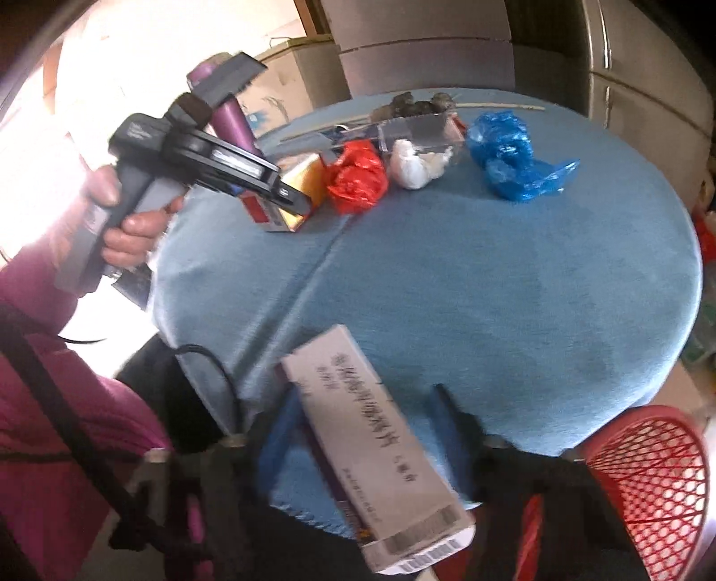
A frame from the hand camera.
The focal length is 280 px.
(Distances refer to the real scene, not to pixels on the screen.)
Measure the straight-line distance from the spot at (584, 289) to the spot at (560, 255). ~3.3 centimetres
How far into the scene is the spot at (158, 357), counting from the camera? ~27.1 centimetres
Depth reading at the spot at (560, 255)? ~15.8 centimetres
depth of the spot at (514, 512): ~4.8 centimetres
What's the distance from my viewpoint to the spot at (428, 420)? ~12.2 centimetres
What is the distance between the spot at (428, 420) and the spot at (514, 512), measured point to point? ~7.4 centimetres
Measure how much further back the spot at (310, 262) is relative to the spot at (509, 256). ~4.1 centimetres
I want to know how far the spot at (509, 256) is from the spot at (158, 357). ~38.2 centimetres
